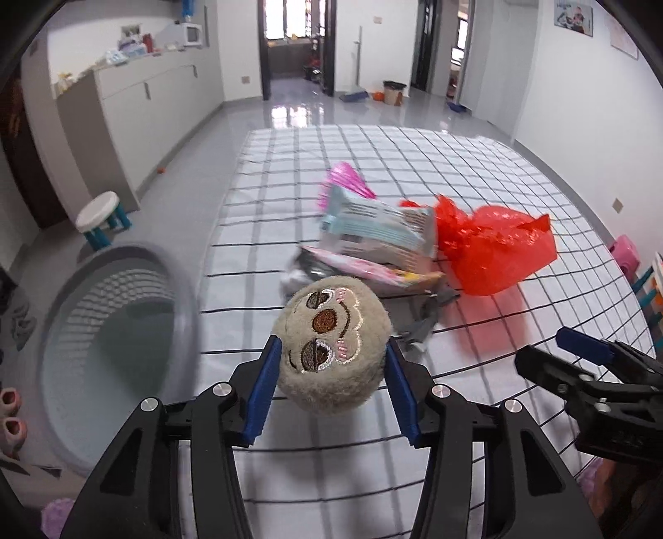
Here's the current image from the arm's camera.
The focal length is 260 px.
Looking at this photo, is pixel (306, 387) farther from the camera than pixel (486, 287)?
no
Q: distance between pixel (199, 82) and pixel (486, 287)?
2534 mm
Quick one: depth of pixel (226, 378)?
169 mm
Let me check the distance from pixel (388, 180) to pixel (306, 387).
320 mm
